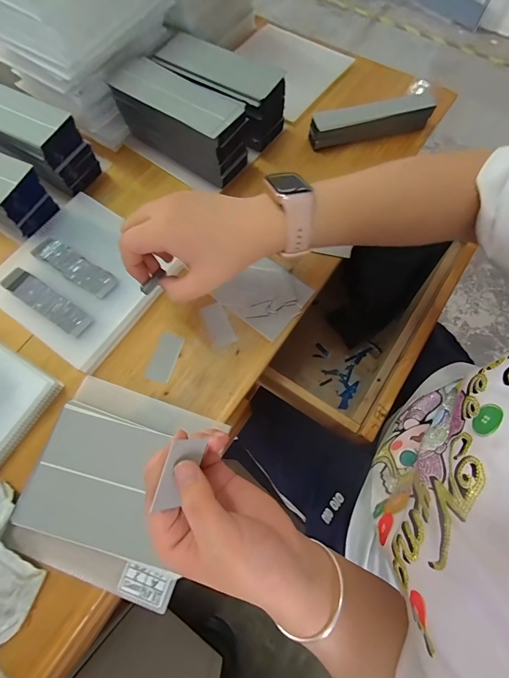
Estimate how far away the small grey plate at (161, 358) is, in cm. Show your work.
Edges: (175, 334), (155, 381)
Actual size ≈ 5.4 cm
Size in the image = sqrt((175 - 155)^2 + (381 - 334)^2) = 51 px
Focal length ≈ 330 px
Distance from the camera = focal length * actual size / size in the image = 330 * 5.4 / 51 = 34.9 cm
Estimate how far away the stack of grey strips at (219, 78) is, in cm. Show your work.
Edges: (175, 34), (281, 131)
Actual size ≈ 18.4 cm
Size in the image = sqrt((281 - 175)^2 + (131 - 34)^2) = 144 px
Distance from the camera = focal length * actual size / size in the image = 330 * 18.4 / 144 = 42.2 cm
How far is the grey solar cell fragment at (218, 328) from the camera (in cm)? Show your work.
Edges: (209, 304), (227, 347)
Actual size ≈ 5.0 cm
Size in the image = sqrt((227 - 209)^2 + (347 - 304)^2) = 47 px
Distance from the camera = focal length * actual size / size in the image = 330 * 5.0 / 47 = 35.1 cm
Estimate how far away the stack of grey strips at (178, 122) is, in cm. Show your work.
Edges: (109, 80), (247, 164)
Actual size ≈ 19.8 cm
Size in the image = sqrt((247 - 109)^2 + (164 - 80)^2) = 162 px
Distance from the camera = focal length * actual size / size in the image = 330 * 19.8 / 162 = 40.3 cm
